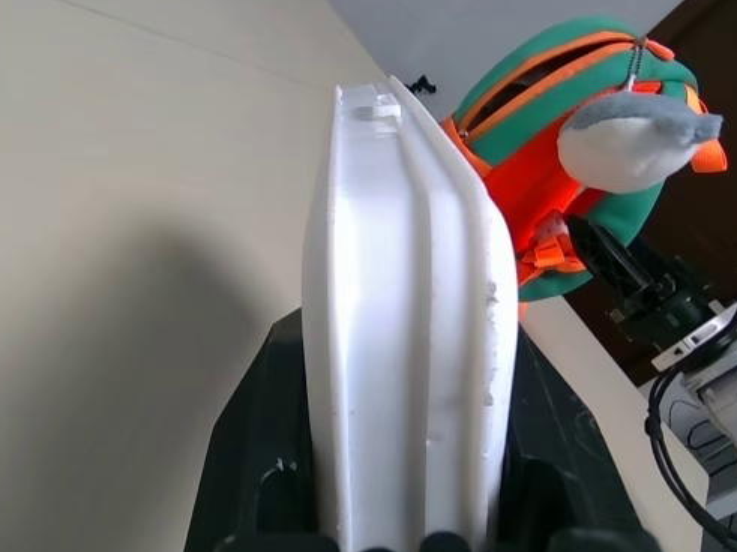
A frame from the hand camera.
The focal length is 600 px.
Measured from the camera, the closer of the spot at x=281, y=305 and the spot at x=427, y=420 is the spot at x=427, y=420.
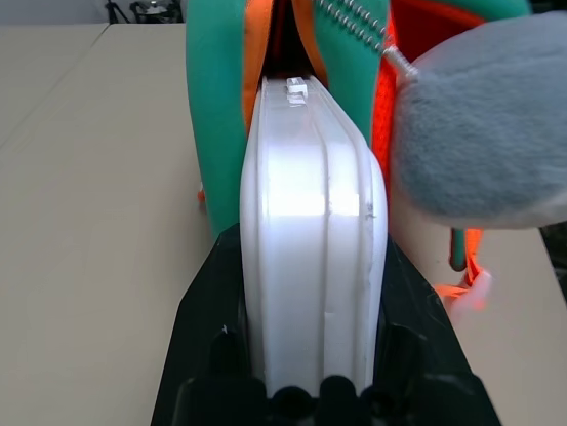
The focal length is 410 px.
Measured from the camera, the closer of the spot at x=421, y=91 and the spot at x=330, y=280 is the spot at x=330, y=280.
